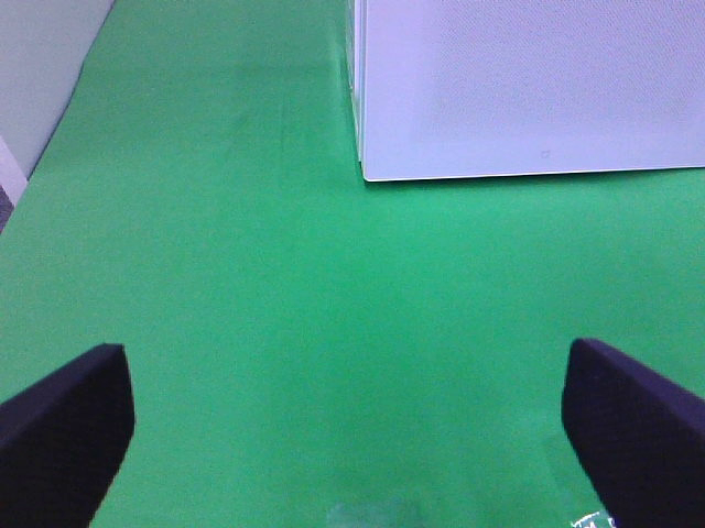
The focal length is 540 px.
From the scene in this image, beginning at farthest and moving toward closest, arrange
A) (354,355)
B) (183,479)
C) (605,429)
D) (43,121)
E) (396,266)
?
(43,121)
(396,266)
(354,355)
(183,479)
(605,429)

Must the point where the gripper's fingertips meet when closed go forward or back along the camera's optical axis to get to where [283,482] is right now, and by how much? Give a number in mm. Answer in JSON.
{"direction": "forward", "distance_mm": 229}

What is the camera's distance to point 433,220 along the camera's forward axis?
513mm

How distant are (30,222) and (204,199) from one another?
0.166 meters

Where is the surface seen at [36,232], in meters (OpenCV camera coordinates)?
(-0.298, -0.007, 0.521)

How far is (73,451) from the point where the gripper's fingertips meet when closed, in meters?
0.055

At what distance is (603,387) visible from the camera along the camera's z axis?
0.106m

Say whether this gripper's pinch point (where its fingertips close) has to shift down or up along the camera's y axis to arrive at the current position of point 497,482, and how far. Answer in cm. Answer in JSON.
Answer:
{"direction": "down", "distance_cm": 12.1}

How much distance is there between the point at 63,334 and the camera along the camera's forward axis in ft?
1.432

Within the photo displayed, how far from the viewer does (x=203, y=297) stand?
1.507 feet

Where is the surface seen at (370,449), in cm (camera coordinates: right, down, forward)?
(1.3, 13.9, 36.3)

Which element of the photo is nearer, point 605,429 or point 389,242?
point 605,429

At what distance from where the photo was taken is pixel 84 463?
3.96 inches

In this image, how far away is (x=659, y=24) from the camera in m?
0.441

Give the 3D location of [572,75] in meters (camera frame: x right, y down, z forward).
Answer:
(0.189, -0.141, 0.467)

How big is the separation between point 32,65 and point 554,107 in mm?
569

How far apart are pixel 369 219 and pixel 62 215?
11.87 inches

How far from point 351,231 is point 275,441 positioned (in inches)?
8.11

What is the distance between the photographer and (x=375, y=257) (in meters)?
0.483

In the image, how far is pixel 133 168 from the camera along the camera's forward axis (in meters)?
0.585

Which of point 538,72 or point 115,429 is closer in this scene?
point 115,429

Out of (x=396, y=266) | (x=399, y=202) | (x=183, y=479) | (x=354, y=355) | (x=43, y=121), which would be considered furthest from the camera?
(x=43, y=121)

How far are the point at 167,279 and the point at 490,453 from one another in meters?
0.295

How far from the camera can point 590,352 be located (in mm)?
111

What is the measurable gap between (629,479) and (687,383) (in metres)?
0.349

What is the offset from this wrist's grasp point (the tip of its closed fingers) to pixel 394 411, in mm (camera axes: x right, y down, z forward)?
(31, 88, 260)

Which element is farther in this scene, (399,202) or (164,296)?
(399,202)
